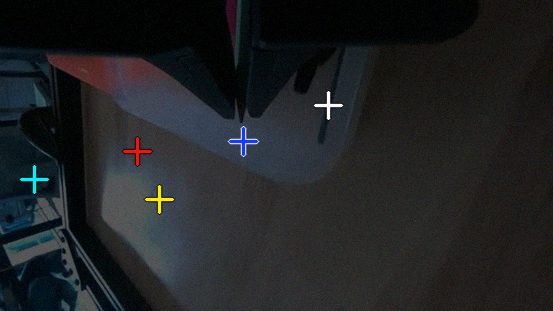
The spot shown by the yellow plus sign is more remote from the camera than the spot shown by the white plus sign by 10.3 cm.
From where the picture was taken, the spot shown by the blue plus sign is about 15.0 cm away.
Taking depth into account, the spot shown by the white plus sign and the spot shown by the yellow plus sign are 16.2 cm apart.
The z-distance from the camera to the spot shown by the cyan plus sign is 166.5 cm.
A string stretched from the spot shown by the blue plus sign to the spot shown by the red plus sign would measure 12.0 cm.
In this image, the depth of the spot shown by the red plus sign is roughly 22.6 cm.
